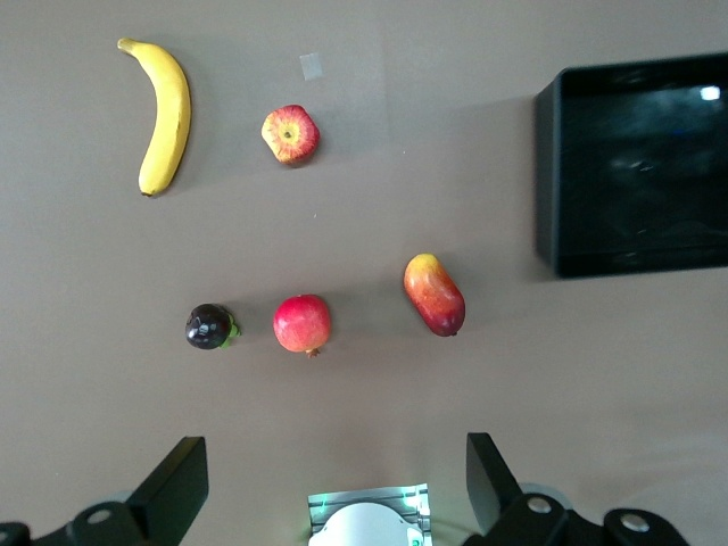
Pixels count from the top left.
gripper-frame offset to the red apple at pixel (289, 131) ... left 83 mm / up 204 mm / forward 377 mm
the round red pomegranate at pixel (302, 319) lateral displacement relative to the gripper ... left 75 mm
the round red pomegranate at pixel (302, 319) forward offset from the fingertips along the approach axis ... 407 mm
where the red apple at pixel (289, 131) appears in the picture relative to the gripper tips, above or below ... above
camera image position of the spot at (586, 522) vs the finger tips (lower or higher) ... lower
